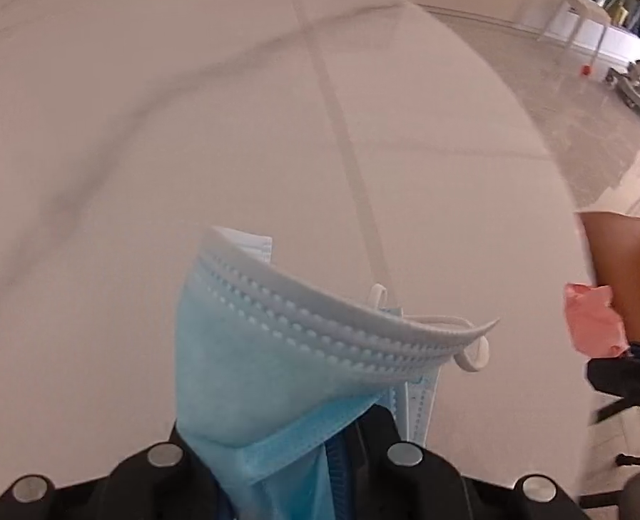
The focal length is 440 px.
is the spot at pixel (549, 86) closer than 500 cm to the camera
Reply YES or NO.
YES
